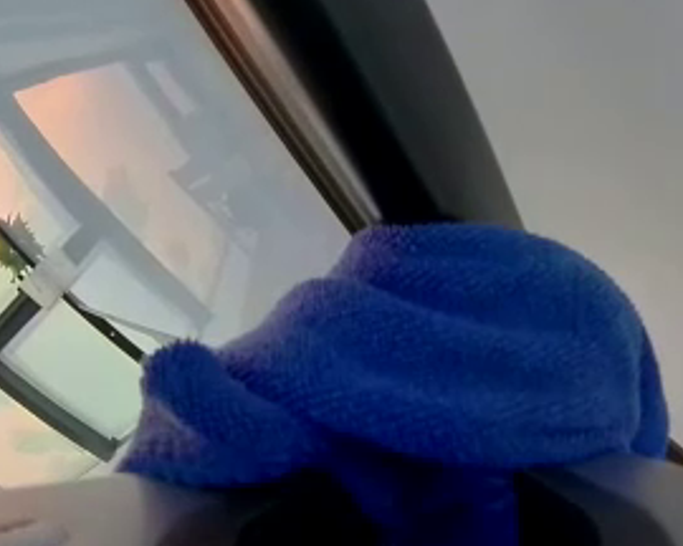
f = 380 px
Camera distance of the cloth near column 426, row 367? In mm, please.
89mm

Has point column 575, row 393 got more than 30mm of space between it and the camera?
Yes

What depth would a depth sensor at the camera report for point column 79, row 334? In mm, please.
1614mm

